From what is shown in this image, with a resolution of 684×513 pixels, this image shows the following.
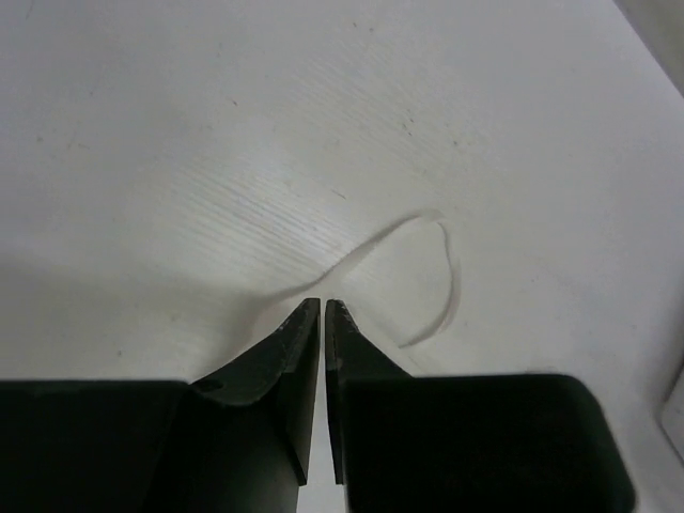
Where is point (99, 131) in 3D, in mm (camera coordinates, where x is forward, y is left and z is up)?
(187, 106, 59)

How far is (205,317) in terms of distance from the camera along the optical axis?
218 millimetres

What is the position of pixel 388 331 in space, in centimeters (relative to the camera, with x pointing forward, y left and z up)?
(27.5, -3.6, -4.6)

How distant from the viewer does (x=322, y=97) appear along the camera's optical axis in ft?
0.778

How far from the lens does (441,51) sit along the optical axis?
0.275 metres

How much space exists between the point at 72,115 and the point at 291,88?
0.353 feet

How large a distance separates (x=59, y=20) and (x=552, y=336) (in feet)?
1.293

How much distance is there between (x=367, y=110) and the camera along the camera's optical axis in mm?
252

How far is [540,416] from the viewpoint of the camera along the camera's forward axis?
3.1 cm

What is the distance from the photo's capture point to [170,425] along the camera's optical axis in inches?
1.22

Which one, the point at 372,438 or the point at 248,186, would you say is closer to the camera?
the point at 372,438

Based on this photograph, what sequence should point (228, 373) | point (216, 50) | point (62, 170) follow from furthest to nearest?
1. point (216, 50)
2. point (62, 170)
3. point (228, 373)

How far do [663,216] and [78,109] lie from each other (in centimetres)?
52.0

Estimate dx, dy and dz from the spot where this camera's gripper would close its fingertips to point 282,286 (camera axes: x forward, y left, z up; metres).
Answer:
(0.087, 0.024, 0.003)

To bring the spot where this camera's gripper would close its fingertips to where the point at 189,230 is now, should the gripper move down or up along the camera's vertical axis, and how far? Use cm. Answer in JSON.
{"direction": "up", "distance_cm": 3.3}

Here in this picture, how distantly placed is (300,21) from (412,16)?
0.259 ft

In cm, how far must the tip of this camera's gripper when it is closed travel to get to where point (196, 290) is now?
9.3

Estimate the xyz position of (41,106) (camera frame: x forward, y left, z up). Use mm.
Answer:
(176, 125, 67)

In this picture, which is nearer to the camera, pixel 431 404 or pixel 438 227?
pixel 431 404

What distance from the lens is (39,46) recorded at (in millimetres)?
174

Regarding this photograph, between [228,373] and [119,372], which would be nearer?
[228,373]

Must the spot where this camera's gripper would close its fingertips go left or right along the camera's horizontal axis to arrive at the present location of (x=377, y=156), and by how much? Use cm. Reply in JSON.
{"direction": "right", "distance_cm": 3.2}

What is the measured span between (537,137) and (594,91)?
86 millimetres

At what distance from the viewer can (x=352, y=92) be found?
246 millimetres

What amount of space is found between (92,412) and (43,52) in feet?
0.670

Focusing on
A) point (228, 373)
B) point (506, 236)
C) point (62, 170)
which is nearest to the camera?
point (228, 373)

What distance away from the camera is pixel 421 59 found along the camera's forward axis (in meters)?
0.267
